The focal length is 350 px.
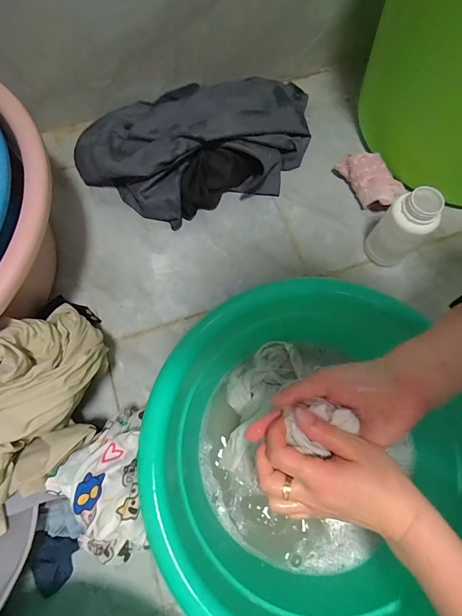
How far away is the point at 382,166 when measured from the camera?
1.761 ft

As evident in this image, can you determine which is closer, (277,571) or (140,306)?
(277,571)

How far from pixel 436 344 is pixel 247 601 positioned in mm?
267

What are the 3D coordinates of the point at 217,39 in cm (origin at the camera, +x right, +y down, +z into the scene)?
(-2.2, -44.0, 57.1)

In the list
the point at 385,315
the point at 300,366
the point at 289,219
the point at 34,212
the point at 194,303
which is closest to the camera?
the point at 34,212

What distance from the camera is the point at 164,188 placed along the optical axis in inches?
19.29

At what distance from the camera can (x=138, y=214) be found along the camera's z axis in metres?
0.532

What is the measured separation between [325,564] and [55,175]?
61.9 centimetres

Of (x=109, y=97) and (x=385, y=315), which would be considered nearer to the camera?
(x=385, y=315)

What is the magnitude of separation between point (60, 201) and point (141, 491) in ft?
1.401

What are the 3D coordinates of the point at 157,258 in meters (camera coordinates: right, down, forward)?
(-0.106, -0.071, 0.502)

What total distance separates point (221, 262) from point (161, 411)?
23.5cm

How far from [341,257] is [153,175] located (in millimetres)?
298

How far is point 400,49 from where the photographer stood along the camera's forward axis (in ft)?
1.765

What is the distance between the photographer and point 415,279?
20.04 inches

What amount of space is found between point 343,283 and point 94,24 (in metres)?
0.487

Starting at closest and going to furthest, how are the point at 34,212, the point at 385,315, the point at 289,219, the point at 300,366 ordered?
the point at 34,212, the point at 385,315, the point at 300,366, the point at 289,219

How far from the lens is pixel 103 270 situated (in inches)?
19.43

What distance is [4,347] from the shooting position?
0.999ft

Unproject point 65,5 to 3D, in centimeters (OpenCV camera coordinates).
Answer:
(-21.6, -39.4, 45.3)

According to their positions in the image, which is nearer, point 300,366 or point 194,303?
point 300,366

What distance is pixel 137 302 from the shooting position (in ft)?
1.584

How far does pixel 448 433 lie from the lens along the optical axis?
0.365 metres
